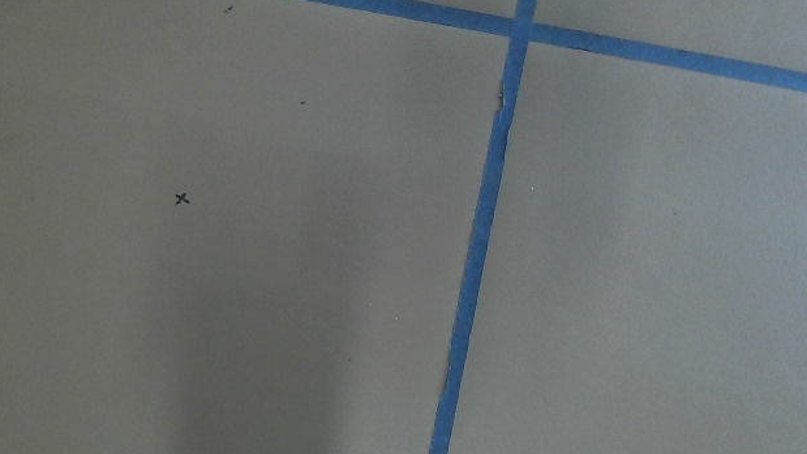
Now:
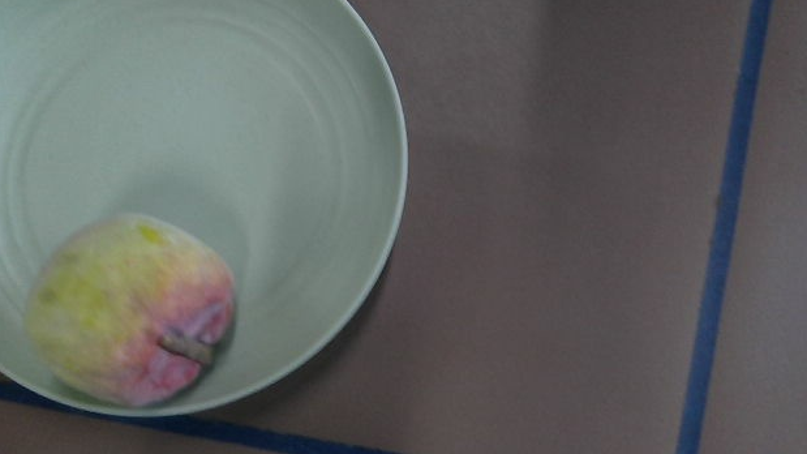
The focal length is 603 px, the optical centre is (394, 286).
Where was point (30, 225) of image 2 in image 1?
out of view
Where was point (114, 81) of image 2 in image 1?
out of view
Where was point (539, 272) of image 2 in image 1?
out of view
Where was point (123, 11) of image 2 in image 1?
out of view
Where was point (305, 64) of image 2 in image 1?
out of view
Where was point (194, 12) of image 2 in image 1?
out of view
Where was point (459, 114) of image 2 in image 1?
out of view
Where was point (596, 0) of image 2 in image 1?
out of view
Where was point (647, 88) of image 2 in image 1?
out of view
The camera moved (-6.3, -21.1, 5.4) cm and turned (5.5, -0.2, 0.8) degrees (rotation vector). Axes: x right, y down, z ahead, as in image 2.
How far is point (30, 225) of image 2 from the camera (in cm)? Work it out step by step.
Match in image 1: out of view, so can't triangulate
Depth ~ 28.9 cm
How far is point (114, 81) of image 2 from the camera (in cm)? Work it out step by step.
Match in image 1: out of view, so can't triangulate
Depth ~ 29.5 cm
